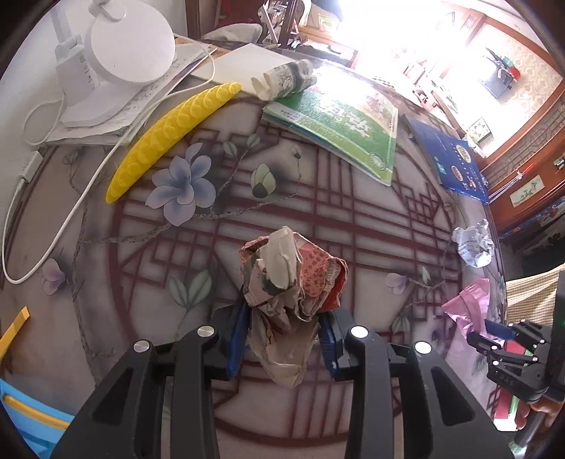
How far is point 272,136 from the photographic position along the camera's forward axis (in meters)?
0.24

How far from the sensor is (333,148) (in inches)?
9.60

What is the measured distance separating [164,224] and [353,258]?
17.7cm

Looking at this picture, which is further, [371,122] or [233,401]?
[371,122]

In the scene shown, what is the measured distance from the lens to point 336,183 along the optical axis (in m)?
0.23

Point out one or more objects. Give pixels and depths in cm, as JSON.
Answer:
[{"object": "green book", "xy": [339, 123], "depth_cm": 25.9}]

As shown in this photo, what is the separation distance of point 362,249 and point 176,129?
22.7cm

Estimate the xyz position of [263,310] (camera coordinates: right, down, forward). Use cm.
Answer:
(-0.8, 3.2, 9.2)

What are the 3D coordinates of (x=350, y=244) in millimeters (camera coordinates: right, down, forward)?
(66, 6, 206)

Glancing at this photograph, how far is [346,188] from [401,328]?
0.16 meters

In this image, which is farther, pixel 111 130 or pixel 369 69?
pixel 369 69

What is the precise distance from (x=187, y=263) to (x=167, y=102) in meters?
0.23

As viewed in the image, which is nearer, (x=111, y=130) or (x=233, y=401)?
(x=233, y=401)

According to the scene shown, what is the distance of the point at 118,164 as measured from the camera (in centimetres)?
17.9

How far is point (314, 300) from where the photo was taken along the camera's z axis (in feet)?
0.30

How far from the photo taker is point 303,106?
254mm

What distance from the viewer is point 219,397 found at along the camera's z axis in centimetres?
13.1

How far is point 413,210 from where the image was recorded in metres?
0.25
